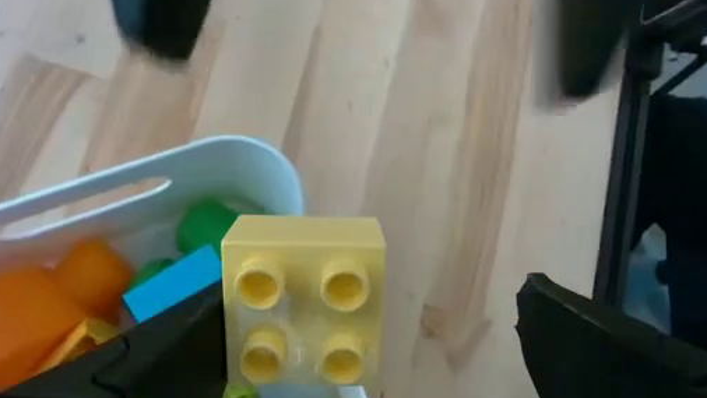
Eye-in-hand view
Which way to the yellow block at (302, 302) from the tool tip, left or right? left
